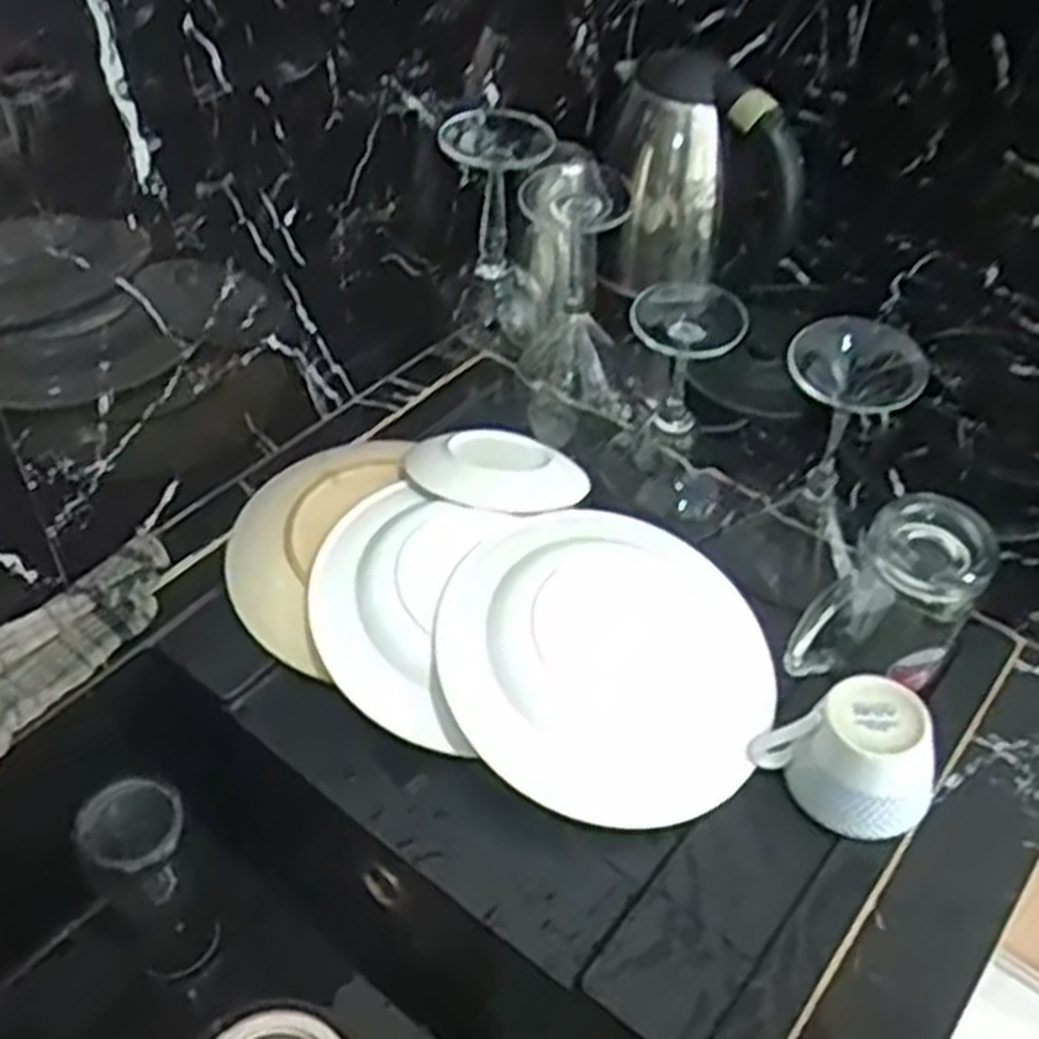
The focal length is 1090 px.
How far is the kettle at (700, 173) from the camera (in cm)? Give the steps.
Endpoints: (700, 49), (700, 282)
Real size ≈ 21.1 cm
Apparent size = 282 − 49 = 233 px
Distance from the camera = focal length × real size ÷ apparent size = 1090 × 21.1 ÷ 233 = 98.7 cm
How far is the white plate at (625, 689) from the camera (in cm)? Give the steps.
Endpoints: (435, 668), (773, 668)
Real size ≈ 21.9 cm
Apparent size = 773 − 435 = 338 px
Distance from the camera = focal length × real size ÷ apparent size = 1090 × 21.9 ÷ 338 = 70.6 cm
